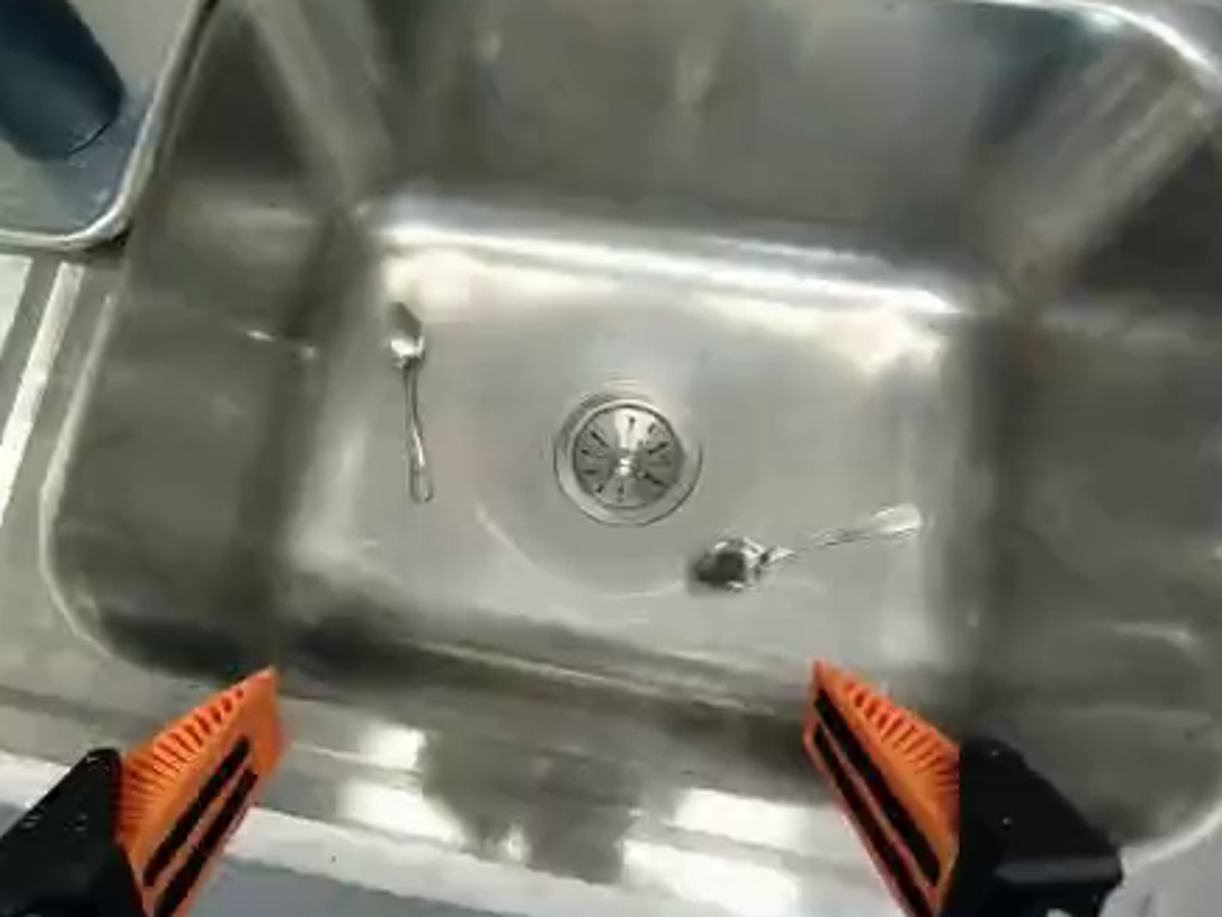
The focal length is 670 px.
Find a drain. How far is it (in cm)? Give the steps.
Pixel: (627, 465)
Endpoints: (573, 413), (670, 509)
Size in pixels = √((670 − 573)² + (509 − 413)²) = 136 px
Actual size ≈ 10.8 cm
Depth = focal length × actual size / size in pixels = 670 × 10.8 / 136 = 53.2 cm
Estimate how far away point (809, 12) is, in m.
0.36
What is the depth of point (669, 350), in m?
0.53
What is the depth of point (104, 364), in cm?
33.9
